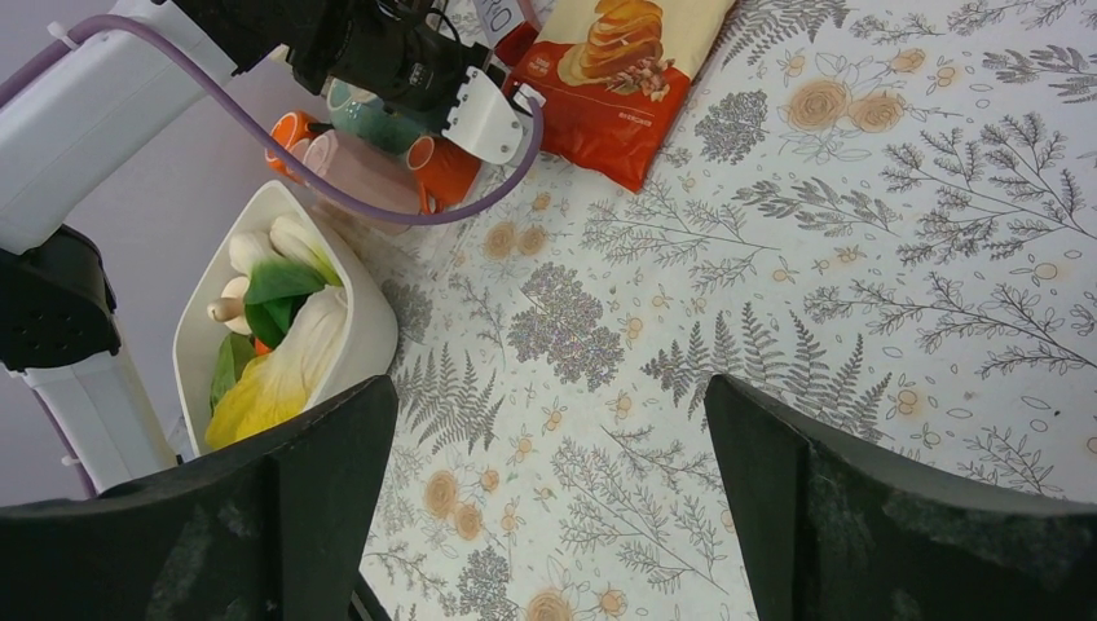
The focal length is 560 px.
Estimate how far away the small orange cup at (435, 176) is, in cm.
55.2
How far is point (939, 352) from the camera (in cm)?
30.6
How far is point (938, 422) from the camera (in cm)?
29.8
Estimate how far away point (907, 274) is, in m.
0.33
